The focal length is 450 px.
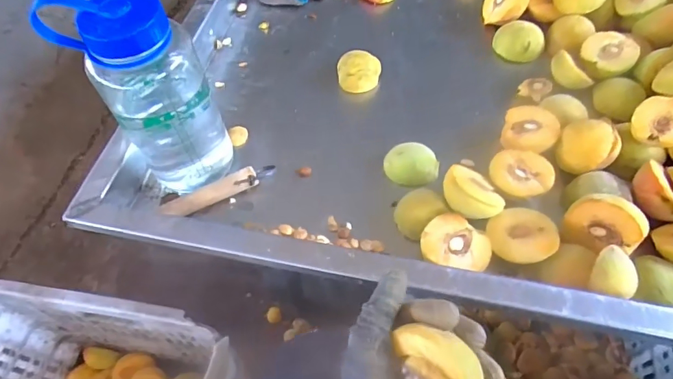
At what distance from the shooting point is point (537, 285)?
384 mm

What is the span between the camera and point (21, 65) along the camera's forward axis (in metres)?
1.133

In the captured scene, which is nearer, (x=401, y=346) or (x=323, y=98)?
(x=401, y=346)

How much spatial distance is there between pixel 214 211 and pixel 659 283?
430 mm

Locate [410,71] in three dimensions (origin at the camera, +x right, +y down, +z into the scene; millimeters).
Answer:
(100, -161, 618)

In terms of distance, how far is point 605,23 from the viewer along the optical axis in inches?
23.93

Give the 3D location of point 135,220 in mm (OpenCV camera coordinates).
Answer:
(-193, 30, 437)

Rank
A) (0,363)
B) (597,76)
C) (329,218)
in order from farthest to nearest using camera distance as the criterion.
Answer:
(0,363) → (597,76) → (329,218)

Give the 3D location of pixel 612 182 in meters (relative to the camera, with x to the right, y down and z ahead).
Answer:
(0.272, -0.007, 0.449)

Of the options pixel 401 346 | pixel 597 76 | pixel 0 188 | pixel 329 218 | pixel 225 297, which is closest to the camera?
pixel 401 346

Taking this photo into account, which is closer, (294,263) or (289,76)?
(294,263)

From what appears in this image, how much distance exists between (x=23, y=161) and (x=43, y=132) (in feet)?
0.295

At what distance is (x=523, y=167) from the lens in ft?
1.567

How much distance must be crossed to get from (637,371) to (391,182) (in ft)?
1.543

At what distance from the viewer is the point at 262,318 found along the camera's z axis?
33.28 inches

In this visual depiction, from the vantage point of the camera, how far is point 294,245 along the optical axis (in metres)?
0.413

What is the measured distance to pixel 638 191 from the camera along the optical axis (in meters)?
0.455

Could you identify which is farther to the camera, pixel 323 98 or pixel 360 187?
pixel 323 98

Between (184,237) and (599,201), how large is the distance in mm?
374

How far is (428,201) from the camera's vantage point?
1.516 feet

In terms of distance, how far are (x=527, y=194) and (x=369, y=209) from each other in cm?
16.2

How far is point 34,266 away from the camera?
903mm

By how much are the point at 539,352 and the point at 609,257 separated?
0.334m
